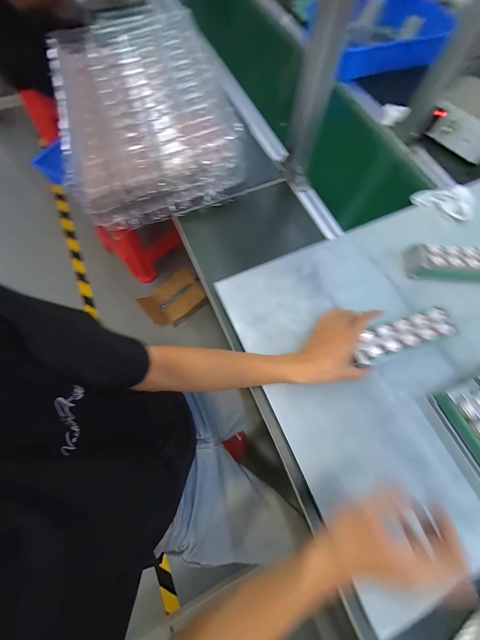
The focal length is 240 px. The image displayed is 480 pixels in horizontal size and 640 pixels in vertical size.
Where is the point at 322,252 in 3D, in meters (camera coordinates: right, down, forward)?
(0.169, -0.139, 0.491)

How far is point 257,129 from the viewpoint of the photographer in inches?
36.09

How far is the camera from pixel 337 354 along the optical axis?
366mm

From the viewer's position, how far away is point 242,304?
0.452m

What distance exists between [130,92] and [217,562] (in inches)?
41.45

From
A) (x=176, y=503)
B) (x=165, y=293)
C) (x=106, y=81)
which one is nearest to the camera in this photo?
(x=176, y=503)

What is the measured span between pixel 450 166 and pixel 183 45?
0.799m

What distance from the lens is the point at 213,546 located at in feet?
1.647

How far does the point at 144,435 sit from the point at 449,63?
108.7 cm

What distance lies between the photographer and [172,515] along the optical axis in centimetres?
45.1

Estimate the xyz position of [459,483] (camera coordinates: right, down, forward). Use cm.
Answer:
(33.6, 25.0, 37.2)

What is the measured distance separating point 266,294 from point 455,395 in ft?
1.113

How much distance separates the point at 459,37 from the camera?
53.0 centimetres

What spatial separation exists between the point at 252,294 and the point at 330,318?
0.485 feet

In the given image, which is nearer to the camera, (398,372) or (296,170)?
(398,372)

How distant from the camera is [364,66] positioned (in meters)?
0.738

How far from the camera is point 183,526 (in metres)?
0.480

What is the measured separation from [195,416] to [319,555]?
32.2 cm

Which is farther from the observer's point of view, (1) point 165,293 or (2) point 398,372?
(1) point 165,293

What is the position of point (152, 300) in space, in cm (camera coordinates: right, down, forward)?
(-42.9, -9.7, 118.2)

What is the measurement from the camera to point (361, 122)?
0.626m

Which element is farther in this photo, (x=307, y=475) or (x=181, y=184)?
(x=181, y=184)

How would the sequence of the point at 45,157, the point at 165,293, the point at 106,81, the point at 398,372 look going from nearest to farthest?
the point at 398,372
the point at 106,81
the point at 45,157
the point at 165,293
